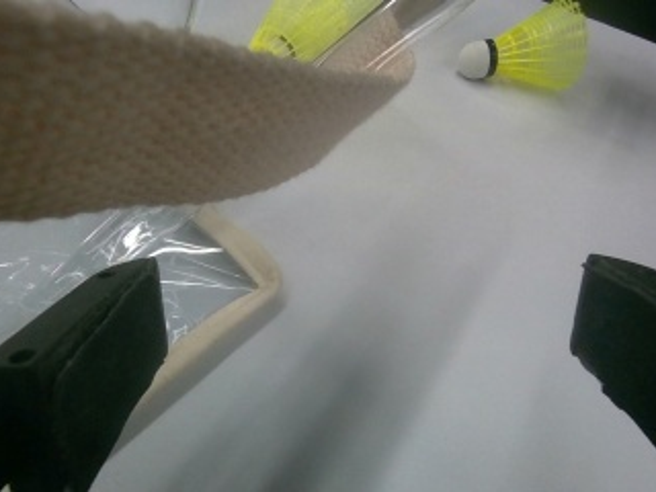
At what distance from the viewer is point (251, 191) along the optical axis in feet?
0.234

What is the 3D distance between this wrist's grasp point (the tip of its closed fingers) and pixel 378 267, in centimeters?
7.9

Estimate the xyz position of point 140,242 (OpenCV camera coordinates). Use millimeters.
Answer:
(-72, -1, 169)

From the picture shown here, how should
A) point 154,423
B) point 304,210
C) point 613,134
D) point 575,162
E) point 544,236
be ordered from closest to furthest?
point 154,423
point 304,210
point 544,236
point 575,162
point 613,134

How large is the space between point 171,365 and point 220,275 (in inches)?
1.61

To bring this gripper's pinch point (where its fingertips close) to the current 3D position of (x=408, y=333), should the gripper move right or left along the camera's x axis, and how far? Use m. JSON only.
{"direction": "right", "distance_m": 0.023}

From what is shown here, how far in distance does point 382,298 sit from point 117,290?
0.123 meters

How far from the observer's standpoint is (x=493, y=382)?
165 millimetres

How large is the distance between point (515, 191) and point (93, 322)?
0.234 m

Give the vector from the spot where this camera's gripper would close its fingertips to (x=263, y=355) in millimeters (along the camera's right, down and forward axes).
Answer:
(-31, 31, 41)

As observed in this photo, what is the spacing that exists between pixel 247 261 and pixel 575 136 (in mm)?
257

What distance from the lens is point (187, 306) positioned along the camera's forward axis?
15.7 cm

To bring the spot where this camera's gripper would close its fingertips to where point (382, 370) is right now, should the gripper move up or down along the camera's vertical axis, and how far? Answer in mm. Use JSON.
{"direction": "down", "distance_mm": 37}

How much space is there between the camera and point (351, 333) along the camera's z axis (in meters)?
0.168

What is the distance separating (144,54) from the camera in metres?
0.038

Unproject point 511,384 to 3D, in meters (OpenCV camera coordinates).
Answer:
(0.069, 0.052, 0.167)

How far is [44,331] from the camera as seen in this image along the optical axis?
0.062 m

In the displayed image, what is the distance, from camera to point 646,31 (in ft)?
1.690

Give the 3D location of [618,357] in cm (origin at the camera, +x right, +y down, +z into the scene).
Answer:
(5.1, 2.0, 7.8)

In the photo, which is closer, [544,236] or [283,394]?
[283,394]

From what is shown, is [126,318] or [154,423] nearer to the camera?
[126,318]

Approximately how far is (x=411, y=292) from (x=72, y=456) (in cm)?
14.4

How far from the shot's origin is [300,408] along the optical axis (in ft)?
0.474

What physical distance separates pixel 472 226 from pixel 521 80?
182 millimetres

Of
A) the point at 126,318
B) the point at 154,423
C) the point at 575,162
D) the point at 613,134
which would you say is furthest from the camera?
the point at 613,134

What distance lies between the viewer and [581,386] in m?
0.172

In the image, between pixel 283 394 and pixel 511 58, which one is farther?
pixel 511 58
